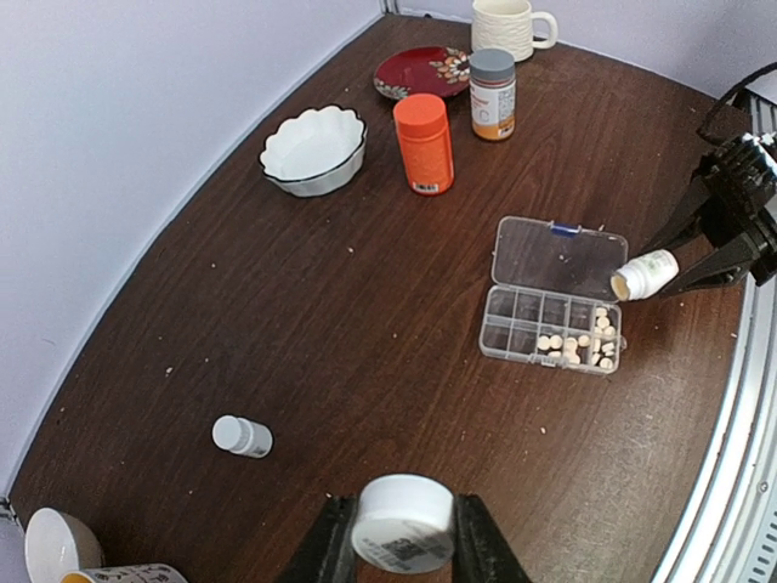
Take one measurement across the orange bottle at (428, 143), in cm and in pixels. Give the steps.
Physical span ~ 5.1 cm
Opposite edges: (401, 149), (450, 140)
Apparent span = sqrt((450 - 401)**2 + (149 - 140)**2) = 50 px
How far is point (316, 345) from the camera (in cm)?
39.8
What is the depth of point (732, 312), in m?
0.329
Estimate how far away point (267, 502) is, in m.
0.337
